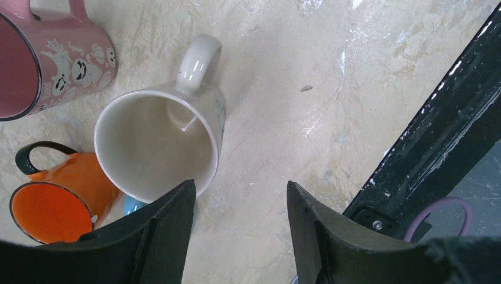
Prompt: After turning the printed photo 360 degrees, which side of the white mug at column 138, row 130 is the orange mug at column 61, row 204 on, right or left?
Response: left

Prompt: If you listed the objects in the order a Hebrew reader scans a line, which comes first, the white mug at column 138, row 130 or the pink mug at column 58, row 60?
Response: the white mug

Prompt: Which side of the pink mug at column 58, row 60 would you tap to send it toward the middle of the picture, right or left?
Response: left

